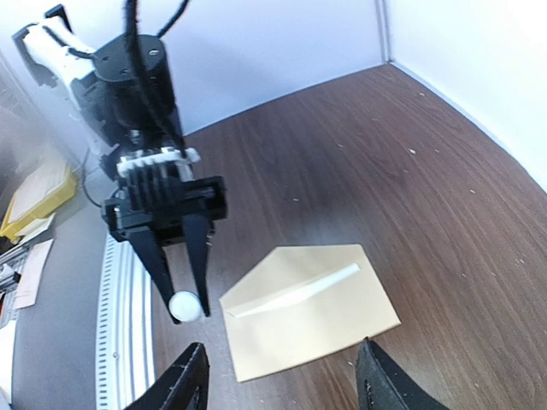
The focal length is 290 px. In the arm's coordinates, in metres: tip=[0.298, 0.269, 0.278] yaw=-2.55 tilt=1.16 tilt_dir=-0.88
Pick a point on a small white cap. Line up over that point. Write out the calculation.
Small white cap: at (185, 307)
Where the gripper would land: (336, 397)
Offset right in the picture: about -0.073 m
Offset up in the picture: about 0.043 m
Picture right, in the arm's axes = (cos(yaw), sin(yaw)) = (cos(-2.55), sin(-2.55)) = (-0.830, -0.558)
Picture up, in the arm's axes = (-sin(yaw), cos(yaw)) = (0.558, -0.830)
Move = offset right * picture right + offset up * picture up = -0.073 * (-0.830, -0.558) + 0.043 * (0.558, -0.830) = (0.085, 0.005) m
Target = tip + move = (0.298, 0.269) + (0.085, 0.005) = (0.383, 0.274) m
Distance to move = sqrt(0.085^2 + 0.005^2) = 0.085 m
Lined up already (within 0.02 m)? 0.085 >= 0.02, so no
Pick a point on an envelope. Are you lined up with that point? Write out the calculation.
Envelope: at (310, 302)
Where the gripper would land: (336, 397)
Offset right in the picture: about -0.024 m
Offset up in the picture: about 0.129 m
Picture right, in the arm's axes = (cos(yaw), sin(yaw)) = (cos(-2.55), sin(-2.55)) = (-0.830, -0.558)
Picture up, in the arm's axes = (-sin(yaw), cos(yaw)) = (0.558, -0.830)
Move = offset right * picture right + offset up * picture up = -0.024 * (-0.830, -0.558) + 0.129 * (0.558, -0.830) = (0.092, -0.094) m
Target = tip + move = (0.298, 0.269) + (0.092, -0.094) = (0.390, 0.175) m
Distance to move = sqrt(0.092^2 + (-0.094)^2) = 0.132 m
Lined up (within 0.02 m)? 0.132 >= 0.02, so no
